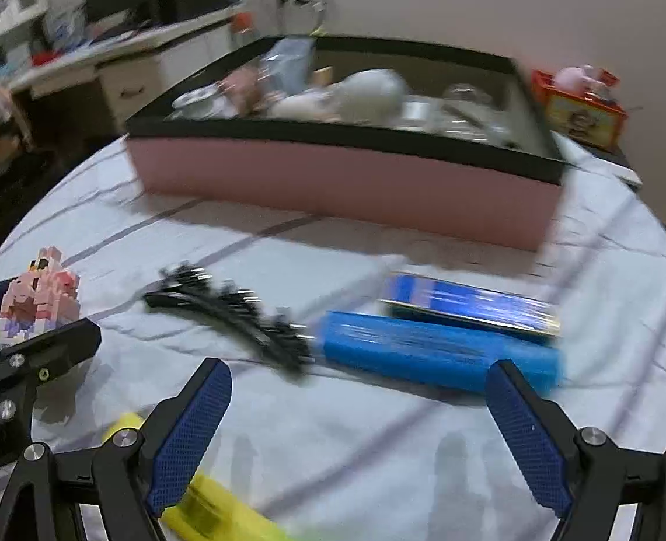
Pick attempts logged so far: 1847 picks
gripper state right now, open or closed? The gripper is open.
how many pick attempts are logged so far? 1847 picks
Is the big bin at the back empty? No, there are assorted items in it.
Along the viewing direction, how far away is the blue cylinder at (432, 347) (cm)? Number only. 13.4
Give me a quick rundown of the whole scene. A white table surface with grey streaks holds several loose items, including a black toothed clip, a bright blue bar-shaped object, a blue box and something yellow near the front. Behind them is a pink bin with a black rim holding assorted items, and a small red and yellow box sits in the background.
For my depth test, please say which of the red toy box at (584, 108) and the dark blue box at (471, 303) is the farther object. red toy box
